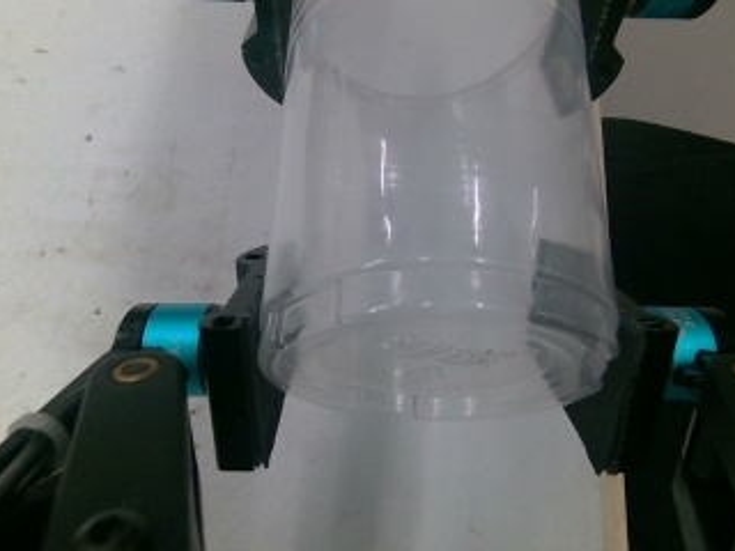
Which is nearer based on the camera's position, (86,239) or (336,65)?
(336,65)

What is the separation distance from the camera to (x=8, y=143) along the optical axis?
19.1cm

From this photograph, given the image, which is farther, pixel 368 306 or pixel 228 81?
pixel 228 81

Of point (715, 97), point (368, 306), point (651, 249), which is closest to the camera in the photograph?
point (368, 306)

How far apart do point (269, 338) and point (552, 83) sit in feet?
0.208

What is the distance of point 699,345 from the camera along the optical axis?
81mm

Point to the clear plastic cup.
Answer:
(439, 251)

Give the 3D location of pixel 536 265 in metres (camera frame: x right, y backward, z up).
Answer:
(0.026, -0.075, 0.002)

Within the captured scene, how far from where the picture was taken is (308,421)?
172 millimetres

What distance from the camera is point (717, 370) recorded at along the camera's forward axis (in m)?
0.071

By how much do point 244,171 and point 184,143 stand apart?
0.026m

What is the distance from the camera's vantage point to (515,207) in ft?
0.251

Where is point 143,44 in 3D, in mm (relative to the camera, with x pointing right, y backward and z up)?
(-93, -206, 96)

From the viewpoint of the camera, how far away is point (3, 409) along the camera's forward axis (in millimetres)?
166

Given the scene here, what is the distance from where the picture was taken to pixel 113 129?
7.69 inches

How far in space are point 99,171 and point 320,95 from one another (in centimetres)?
14.2

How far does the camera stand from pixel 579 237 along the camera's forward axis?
7.9 centimetres

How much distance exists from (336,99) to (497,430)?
136 millimetres
